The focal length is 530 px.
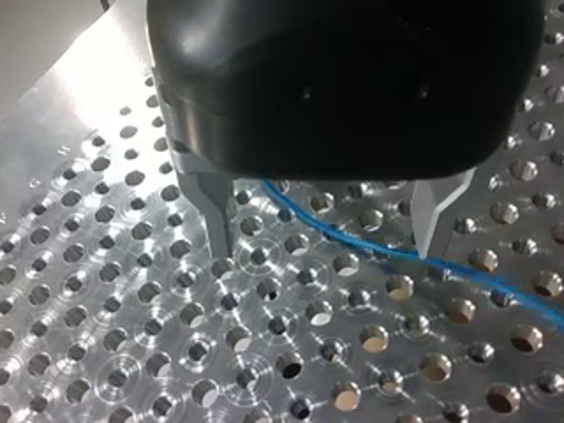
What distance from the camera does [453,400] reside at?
0.15 metres

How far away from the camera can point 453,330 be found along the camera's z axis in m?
0.17

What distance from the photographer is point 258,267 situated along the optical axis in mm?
193

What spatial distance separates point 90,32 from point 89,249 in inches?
5.47

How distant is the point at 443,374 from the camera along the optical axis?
16.1 centimetres

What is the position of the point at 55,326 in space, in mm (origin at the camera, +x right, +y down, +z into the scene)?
(-83, 42, 196)

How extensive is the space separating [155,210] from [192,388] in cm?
7.6

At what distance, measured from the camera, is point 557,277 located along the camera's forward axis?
0.17 m

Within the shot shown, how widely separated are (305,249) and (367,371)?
4.9cm

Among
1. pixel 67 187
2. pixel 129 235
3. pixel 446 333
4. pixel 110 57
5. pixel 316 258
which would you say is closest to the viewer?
pixel 446 333

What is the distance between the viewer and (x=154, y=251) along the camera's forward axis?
207 millimetres

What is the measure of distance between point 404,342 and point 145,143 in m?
0.14

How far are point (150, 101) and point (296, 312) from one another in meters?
0.13

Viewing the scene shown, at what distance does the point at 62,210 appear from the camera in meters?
0.23

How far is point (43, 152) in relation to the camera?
0.817 feet

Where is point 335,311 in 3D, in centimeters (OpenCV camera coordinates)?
(1.8, 3.3, 17.8)

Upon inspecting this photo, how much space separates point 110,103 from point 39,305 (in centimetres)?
10.4

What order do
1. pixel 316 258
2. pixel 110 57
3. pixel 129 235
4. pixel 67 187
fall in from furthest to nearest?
1. pixel 110 57
2. pixel 67 187
3. pixel 129 235
4. pixel 316 258

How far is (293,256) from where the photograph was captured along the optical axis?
0.19 metres

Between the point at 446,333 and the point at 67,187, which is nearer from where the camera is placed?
the point at 446,333

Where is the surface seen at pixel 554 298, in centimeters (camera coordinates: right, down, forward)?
(8.5, 2.7, 16.6)

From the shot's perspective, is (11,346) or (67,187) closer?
(11,346)

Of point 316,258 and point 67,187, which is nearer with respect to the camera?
point 316,258
